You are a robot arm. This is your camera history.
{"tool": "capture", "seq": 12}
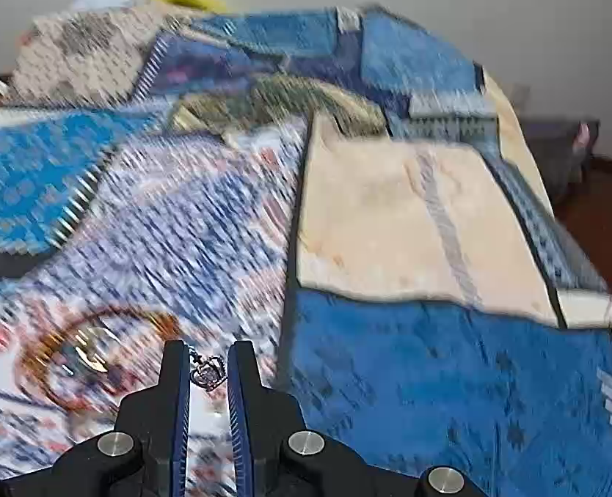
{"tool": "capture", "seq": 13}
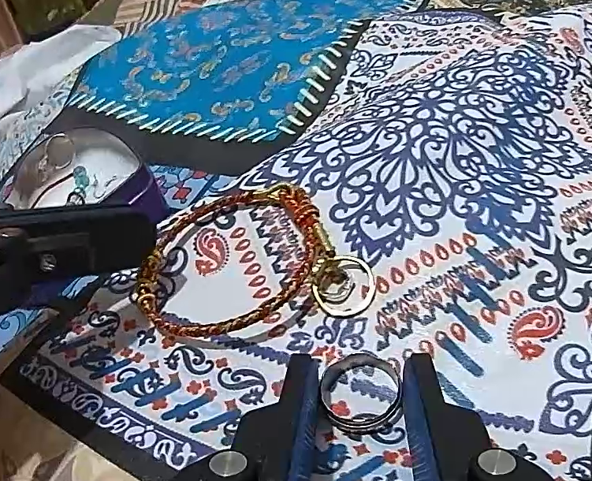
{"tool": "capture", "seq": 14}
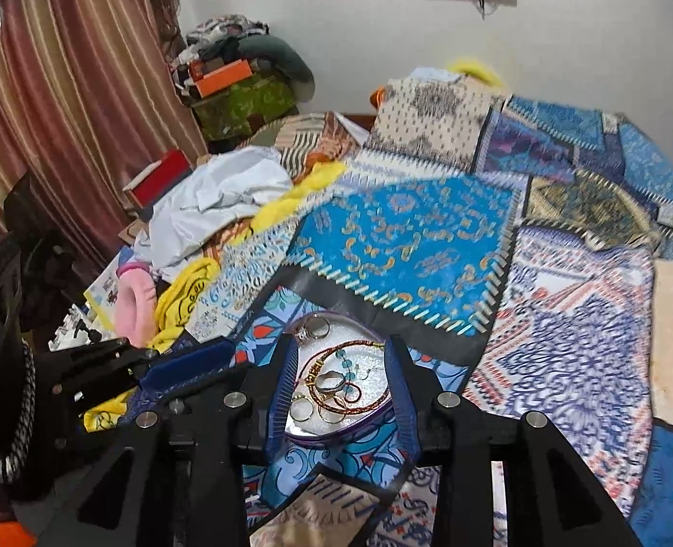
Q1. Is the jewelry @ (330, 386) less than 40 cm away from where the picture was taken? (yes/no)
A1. yes

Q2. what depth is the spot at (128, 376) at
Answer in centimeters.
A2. 12.6 cm

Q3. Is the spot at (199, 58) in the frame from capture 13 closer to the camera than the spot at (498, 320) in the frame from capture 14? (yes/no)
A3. no

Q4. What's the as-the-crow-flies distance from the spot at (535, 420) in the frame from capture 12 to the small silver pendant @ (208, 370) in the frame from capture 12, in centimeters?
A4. 15.3 cm

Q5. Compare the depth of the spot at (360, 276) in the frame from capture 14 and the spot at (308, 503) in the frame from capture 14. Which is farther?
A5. the spot at (360, 276) in the frame from capture 14

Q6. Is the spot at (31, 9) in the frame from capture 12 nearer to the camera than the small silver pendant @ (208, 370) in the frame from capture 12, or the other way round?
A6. the small silver pendant @ (208, 370) in the frame from capture 12

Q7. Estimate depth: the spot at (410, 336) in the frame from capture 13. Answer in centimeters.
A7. 13.2 cm

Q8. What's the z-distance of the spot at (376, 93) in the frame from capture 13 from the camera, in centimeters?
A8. 24.0 cm

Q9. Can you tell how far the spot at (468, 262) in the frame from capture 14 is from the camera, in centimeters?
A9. 26.4 cm

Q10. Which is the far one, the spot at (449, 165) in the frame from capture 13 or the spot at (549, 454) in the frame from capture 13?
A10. the spot at (449, 165) in the frame from capture 13

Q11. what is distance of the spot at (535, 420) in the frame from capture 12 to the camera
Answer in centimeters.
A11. 18.4 cm

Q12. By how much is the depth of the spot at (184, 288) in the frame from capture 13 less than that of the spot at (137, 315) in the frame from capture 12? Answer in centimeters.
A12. 3.3 cm

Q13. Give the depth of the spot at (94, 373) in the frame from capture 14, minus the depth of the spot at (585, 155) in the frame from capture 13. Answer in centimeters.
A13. -5.5 cm

